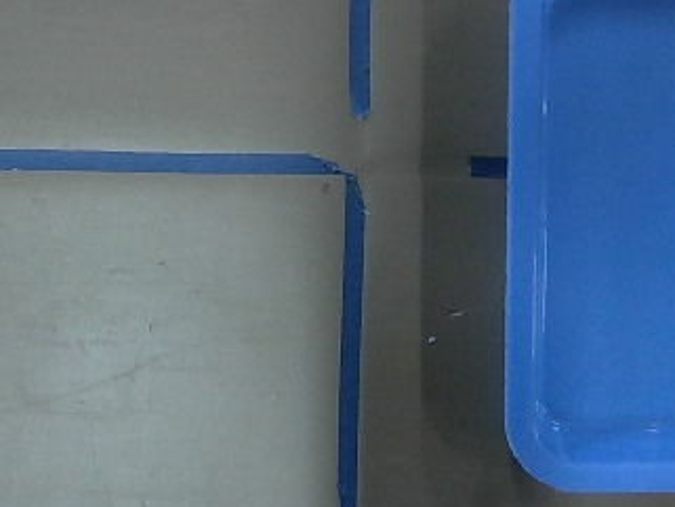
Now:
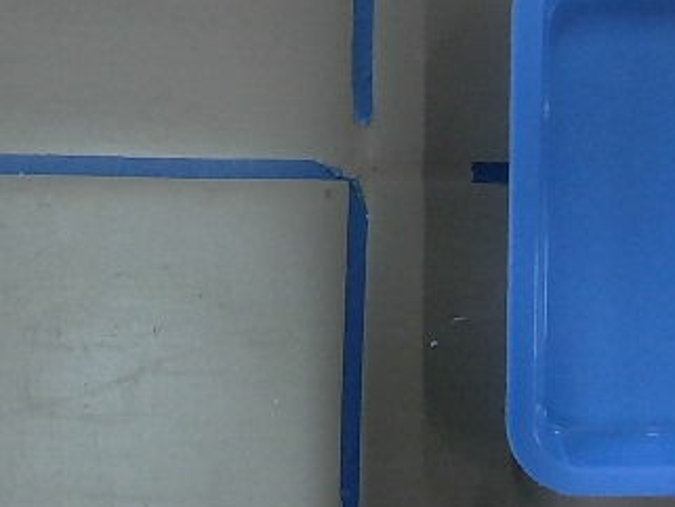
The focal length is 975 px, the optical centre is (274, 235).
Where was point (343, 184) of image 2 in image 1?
[341, 178]
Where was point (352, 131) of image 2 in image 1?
[349, 126]
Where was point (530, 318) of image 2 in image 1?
[529, 314]
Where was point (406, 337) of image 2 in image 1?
[404, 333]
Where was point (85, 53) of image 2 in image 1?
[80, 48]
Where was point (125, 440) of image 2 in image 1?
[121, 437]
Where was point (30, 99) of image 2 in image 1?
[25, 94]
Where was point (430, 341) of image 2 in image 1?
[428, 337]
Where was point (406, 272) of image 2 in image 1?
[404, 268]
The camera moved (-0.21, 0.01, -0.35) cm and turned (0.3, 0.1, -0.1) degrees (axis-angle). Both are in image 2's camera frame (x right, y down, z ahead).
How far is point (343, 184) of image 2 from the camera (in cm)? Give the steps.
Match in image 1: (341, 178)
Lens distortion: small
Without the rotation = (341, 178) rotated by (-0.3, -0.1, 0.1) degrees = (339, 183)
Disparity in x = 339 - 343 = -4 px, too small to triangulate
Depth: about 48.5 cm
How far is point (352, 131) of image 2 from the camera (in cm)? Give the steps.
Match in image 1: (349, 126)
Lens distortion: small
Without the rotation = (349, 126) rotated by (-0.3, -0.1, 0.1) degrees = (347, 131)
Disparity in x = 347 - 352 = -5 px, too small to triangulate
Depth: about 48.2 cm
